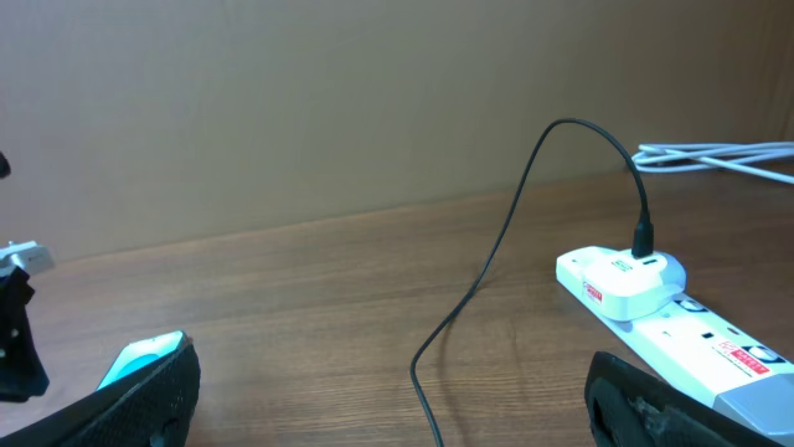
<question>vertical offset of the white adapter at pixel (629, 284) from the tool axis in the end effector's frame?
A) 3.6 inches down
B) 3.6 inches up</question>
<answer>A)</answer>
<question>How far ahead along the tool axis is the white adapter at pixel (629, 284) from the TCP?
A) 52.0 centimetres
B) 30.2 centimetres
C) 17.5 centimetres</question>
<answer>C)</answer>
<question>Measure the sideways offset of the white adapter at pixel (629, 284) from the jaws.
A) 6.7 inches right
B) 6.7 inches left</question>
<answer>A)</answer>
